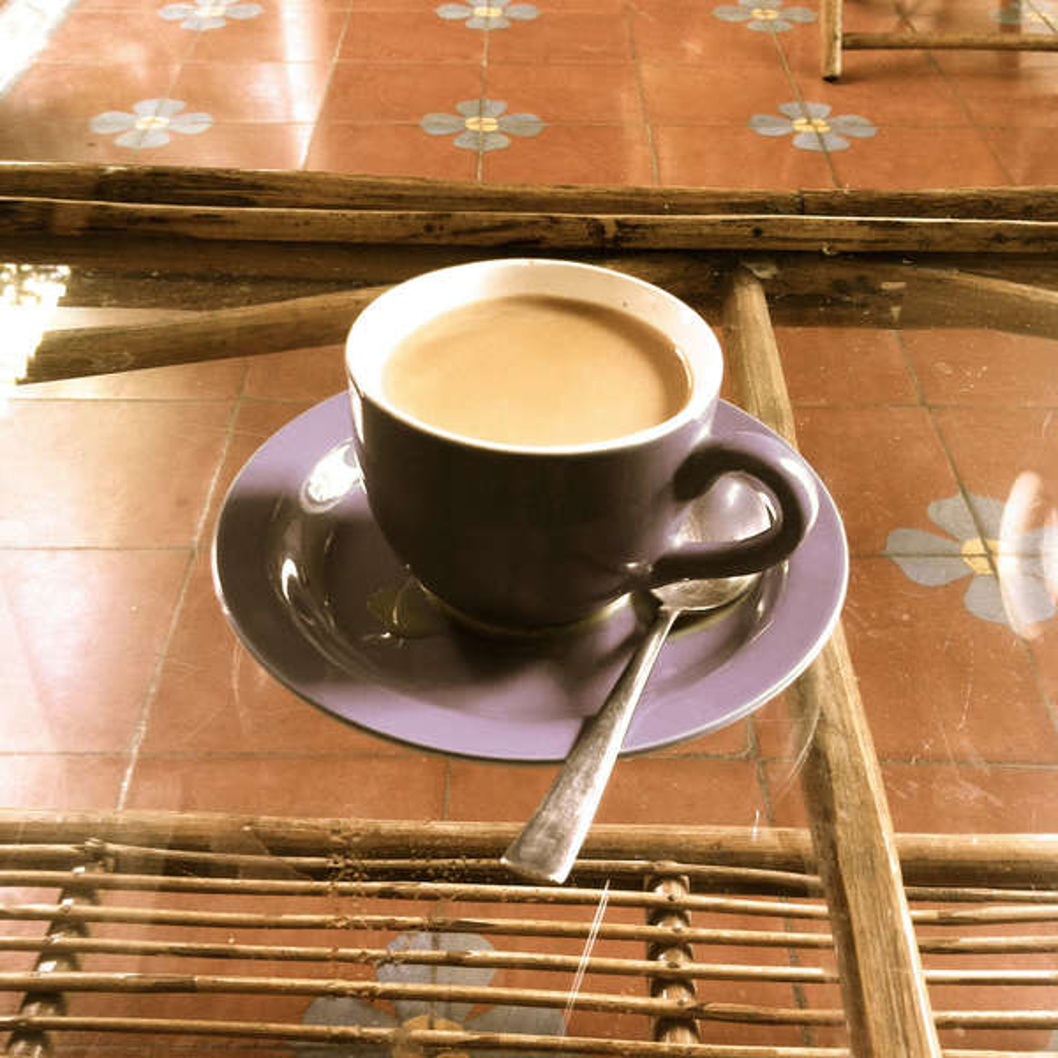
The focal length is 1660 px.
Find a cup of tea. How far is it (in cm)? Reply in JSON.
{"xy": [551, 439], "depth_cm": 38.0}
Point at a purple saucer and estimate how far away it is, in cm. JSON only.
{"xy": [462, 674], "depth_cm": 38.4}
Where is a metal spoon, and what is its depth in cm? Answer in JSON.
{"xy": [619, 706], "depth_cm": 36.9}
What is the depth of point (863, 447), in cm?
52.4
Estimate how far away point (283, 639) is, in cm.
38.3
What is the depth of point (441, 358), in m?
0.406
